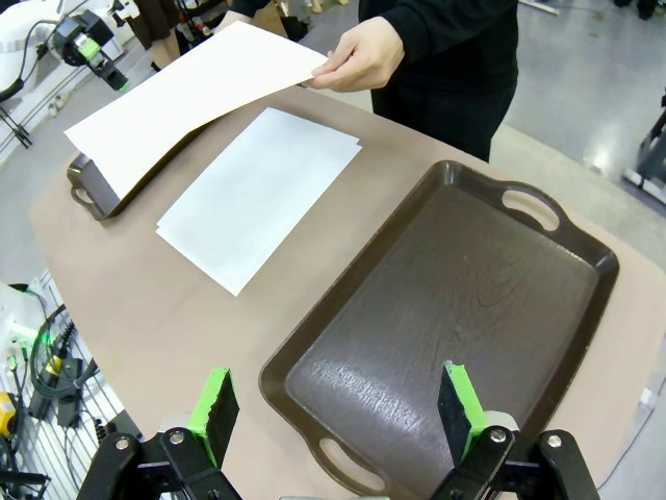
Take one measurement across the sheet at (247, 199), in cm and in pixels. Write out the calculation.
True size ≈ 31.3 cm
Endpoints: (194, 263), (312, 122)
Apparent size = √((312 - 194)² + (263 - 122)²) = 184 px
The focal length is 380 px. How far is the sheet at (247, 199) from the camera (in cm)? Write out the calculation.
Distance = focal length × true size / apparent size = 380 × 31.3 / 184 = 64.6 cm
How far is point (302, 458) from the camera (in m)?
0.40
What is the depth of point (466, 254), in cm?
43.6
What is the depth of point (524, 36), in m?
1.83
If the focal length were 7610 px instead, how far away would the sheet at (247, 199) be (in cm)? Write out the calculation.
Distance = focal length × true size / apparent size = 7610 × 31.3 / 184 = 1294.5 cm
